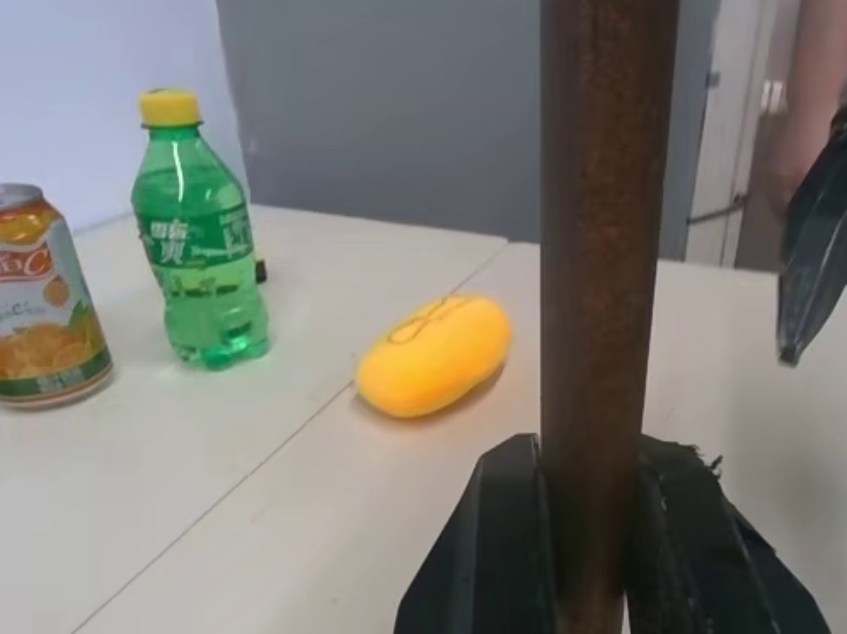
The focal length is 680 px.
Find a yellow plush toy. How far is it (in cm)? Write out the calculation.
Location: (449, 346)
Edges: (371, 402), (500, 308)
Apparent size = √((500 - 371)² + (402 - 308)²) = 160 px
Physical size ≈ 9.5 cm
Distance from the camera = focal length × physical size / apparent size = 680 × 9.5 / 160 = 40.4 cm
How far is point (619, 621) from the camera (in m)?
0.09
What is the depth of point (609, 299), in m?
0.07
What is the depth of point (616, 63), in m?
0.06
